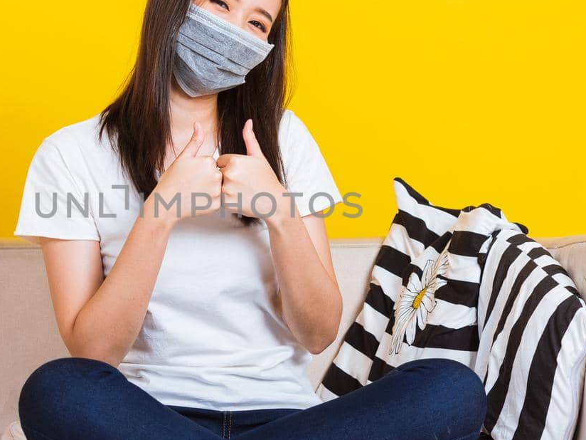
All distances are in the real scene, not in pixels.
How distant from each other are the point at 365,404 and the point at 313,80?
1.54 meters

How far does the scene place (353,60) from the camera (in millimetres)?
3042

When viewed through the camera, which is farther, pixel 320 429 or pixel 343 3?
pixel 343 3

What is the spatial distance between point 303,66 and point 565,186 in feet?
2.62

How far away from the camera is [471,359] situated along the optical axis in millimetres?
1960

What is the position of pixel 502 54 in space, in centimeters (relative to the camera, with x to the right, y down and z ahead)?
(58, -46, 308)

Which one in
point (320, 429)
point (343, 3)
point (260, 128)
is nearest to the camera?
point (320, 429)

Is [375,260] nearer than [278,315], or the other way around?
[278,315]

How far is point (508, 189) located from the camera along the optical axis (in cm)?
307

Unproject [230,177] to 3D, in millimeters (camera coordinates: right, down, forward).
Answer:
(-99, -67, 1704)

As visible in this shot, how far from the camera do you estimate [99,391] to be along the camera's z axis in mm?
1538

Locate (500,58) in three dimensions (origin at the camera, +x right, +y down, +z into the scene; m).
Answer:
(0.58, -0.45, 3.08)

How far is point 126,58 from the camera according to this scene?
295 cm

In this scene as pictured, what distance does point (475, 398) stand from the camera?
166cm

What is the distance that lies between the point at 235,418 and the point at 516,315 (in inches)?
19.5

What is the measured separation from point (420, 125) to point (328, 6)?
420 mm

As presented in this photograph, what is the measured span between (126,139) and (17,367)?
0.60 meters

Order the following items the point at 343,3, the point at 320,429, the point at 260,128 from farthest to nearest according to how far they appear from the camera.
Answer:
the point at 343,3 > the point at 260,128 > the point at 320,429

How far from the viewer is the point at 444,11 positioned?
3068mm

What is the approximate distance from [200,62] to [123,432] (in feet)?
2.13

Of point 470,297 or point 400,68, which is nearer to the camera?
point 470,297

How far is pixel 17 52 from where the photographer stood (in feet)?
9.51

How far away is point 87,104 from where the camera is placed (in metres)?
2.93
